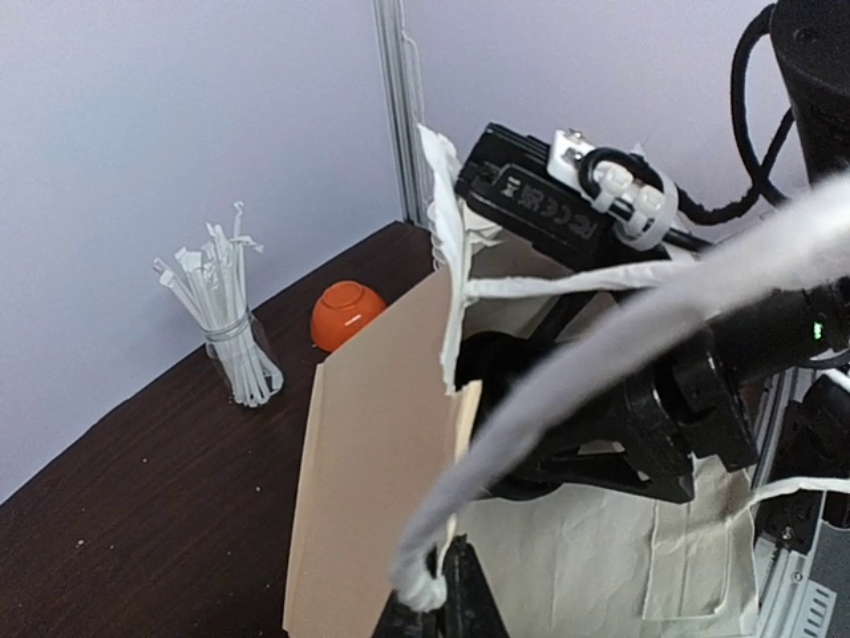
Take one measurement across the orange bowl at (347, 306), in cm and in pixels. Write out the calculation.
Physical size ≈ 10.2 cm
Edges: (311, 336), (368, 289)
Apparent size = √((368 − 311)² + (336 − 289)²) = 74 px
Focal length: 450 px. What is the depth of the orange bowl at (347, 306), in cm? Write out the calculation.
Depth = focal length × physical size / apparent size = 450 × 10.2 / 74 = 62.0 cm
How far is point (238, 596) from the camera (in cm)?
34.3
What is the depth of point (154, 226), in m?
0.517
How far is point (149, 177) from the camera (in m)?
0.486
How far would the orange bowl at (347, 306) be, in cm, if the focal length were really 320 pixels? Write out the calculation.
Depth = focal length × physical size / apparent size = 320 × 10.2 / 74 = 44.1 cm
